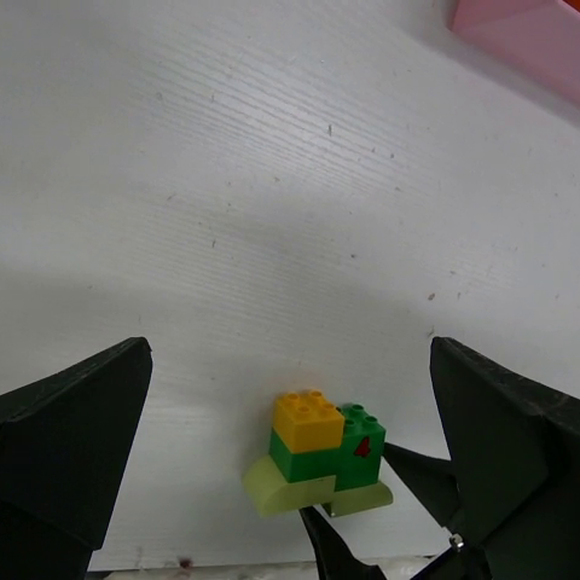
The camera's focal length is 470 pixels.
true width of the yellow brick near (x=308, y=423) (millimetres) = 42
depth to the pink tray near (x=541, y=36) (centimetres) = 24.5
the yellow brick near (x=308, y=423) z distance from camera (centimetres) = 26.4
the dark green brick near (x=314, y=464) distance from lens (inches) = 10.7
